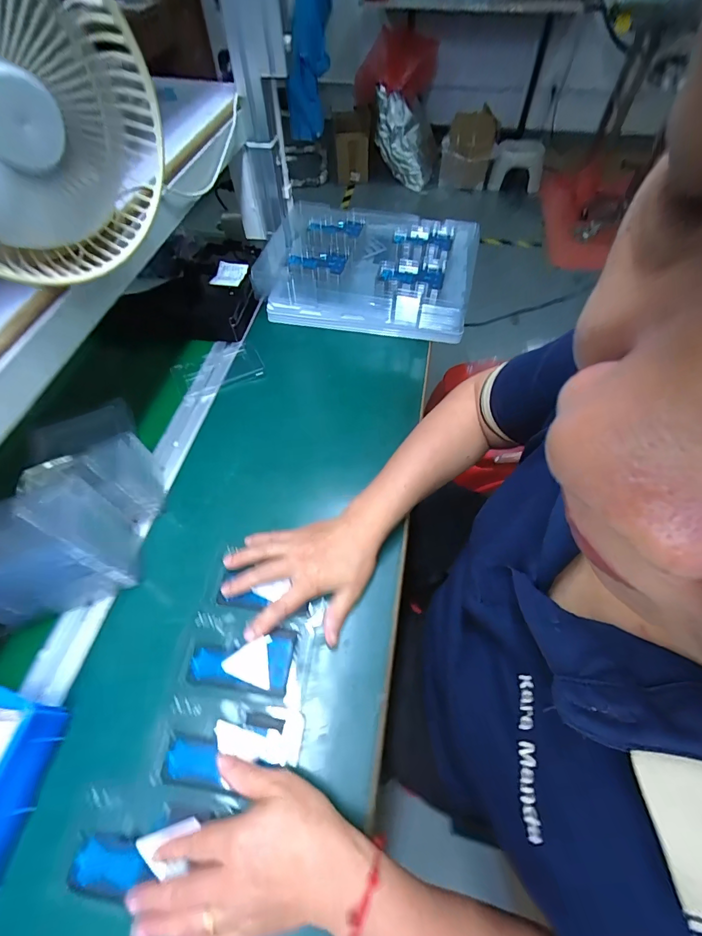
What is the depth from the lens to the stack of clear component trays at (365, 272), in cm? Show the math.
Edges: (253, 266), (470, 292)
Real span across the view ≈ 37.8 cm
Span in the image = √((470 − 253)² + (292 − 266)²) = 219 px
Focal length ≈ 390 px
Depth = focal length × real span ÷ span in the image = 390 × 37.8 ÷ 219 = 67.3 cm
